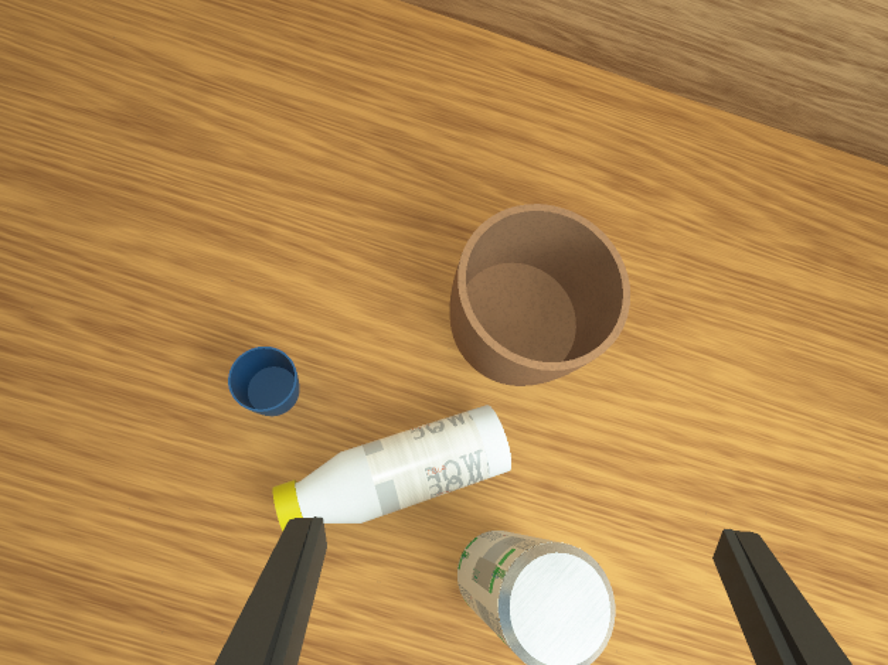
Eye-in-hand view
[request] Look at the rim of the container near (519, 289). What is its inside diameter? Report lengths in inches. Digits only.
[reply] 3.9
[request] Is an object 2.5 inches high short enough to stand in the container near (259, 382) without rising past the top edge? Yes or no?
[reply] no
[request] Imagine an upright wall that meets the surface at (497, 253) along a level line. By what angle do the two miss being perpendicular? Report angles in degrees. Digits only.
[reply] 84
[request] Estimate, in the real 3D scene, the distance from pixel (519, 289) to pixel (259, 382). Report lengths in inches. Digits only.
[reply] 7.7
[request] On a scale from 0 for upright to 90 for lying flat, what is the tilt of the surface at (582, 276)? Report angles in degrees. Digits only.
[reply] 4
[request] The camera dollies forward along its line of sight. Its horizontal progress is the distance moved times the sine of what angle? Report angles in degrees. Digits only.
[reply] 18
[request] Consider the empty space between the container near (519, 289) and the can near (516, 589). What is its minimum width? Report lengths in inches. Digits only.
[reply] 3.7
